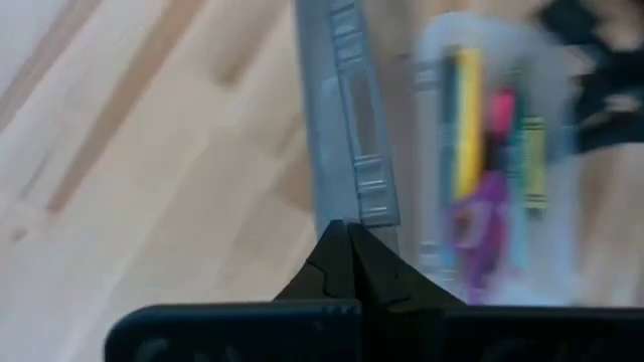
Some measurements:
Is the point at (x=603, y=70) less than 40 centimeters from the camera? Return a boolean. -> true
